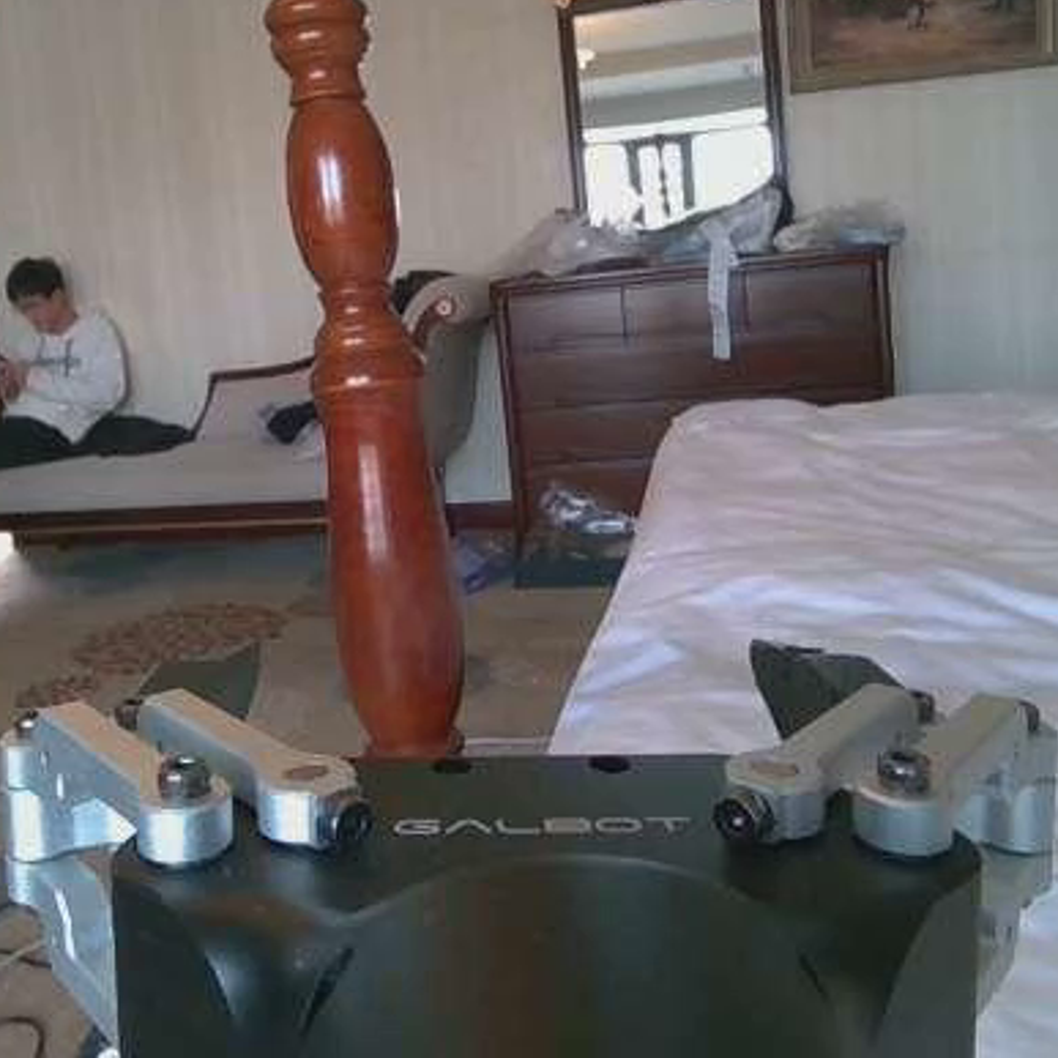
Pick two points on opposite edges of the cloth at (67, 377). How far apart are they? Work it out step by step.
Physical size ≈ 34.4 cm
Endpoints: (28, 377), (124, 377)
Size in pixels = 124 - 28 = 96 px
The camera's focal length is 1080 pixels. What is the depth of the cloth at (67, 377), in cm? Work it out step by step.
Distance from the camera = focal length * physical size / size in pixels = 1080 * 34.4 / 96 = 387.0 cm
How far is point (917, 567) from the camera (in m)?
0.827
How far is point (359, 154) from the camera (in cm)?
77.1
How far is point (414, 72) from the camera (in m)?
3.815
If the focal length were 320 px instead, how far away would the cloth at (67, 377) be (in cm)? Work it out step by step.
Distance from the camera = focal length * physical size / size in pixels = 320 * 34.4 / 96 = 114.7 cm
